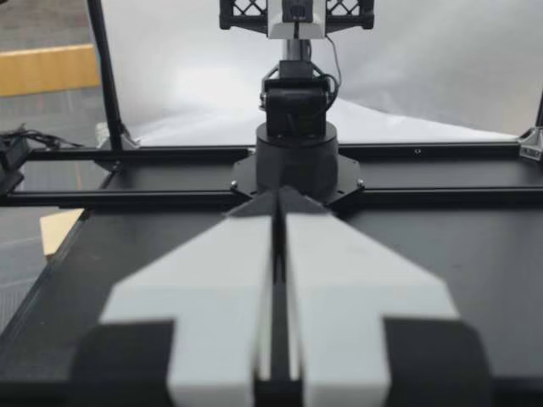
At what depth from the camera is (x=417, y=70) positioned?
1.00 meters

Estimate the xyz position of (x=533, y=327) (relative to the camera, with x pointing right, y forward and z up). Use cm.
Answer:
(24.3, 49.6, -10.7)

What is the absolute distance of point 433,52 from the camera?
3.226 ft

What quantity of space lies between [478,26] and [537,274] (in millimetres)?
549

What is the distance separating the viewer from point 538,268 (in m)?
0.58

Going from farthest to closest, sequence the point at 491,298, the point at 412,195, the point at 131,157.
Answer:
1. the point at 131,157
2. the point at 412,195
3. the point at 491,298

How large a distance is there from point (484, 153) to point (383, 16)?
0.31 meters

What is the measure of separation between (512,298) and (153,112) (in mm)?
712

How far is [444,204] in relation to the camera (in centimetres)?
71.0

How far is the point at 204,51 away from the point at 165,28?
0.257 feet

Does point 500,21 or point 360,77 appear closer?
point 500,21

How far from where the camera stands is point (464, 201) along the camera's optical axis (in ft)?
2.33

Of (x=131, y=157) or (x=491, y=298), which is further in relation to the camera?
(x=131, y=157)

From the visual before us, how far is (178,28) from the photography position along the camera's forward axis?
0.94m

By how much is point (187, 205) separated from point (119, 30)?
39.6 cm

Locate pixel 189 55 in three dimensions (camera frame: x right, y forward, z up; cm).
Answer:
(-14.2, 96.6, 27.9)

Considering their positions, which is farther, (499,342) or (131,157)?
(131,157)

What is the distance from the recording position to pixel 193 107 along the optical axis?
3.327 ft

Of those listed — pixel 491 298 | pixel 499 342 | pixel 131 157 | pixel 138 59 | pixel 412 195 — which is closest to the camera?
pixel 499 342

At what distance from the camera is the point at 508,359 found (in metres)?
0.46

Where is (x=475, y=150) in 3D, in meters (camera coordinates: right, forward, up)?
(0.326, 0.853, 0.096)

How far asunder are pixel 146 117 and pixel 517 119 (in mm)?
693

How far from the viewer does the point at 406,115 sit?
1.05 metres
